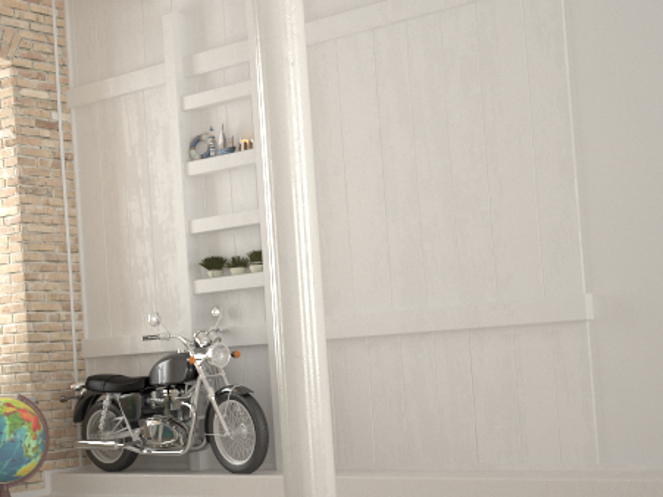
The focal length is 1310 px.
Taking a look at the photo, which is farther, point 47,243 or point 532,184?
point 47,243

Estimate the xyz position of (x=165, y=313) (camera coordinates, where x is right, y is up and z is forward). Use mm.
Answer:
(-1391, -546, 10937)

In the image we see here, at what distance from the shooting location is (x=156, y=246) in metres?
11.0

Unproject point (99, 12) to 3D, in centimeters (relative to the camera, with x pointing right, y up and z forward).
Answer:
(-204, 208, 1148)

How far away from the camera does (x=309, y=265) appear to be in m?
6.10

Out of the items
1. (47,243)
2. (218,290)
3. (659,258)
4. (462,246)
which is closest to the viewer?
(659,258)

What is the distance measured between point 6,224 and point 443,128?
392 centimetres

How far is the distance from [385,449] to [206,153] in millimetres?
2819

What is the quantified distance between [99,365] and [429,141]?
3.70 metres

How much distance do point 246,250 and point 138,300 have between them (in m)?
1.23

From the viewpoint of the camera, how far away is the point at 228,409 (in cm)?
1052

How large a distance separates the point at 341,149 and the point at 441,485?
269cm

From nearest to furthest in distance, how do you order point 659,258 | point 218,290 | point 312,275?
point 312,275
point 659,258
point 218,290

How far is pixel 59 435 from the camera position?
11.0 meters

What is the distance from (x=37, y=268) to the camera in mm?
11060

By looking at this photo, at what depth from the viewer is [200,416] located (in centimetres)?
1052

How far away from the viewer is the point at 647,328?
341 inches

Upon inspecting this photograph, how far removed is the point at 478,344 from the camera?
930 cm

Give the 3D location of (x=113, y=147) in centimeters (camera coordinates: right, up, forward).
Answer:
(-189, 88, 1133)

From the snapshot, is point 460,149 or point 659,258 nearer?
point 659,258

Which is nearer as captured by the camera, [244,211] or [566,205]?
[566,205]

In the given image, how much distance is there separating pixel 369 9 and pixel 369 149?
1.01 m

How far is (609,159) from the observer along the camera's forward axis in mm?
8850
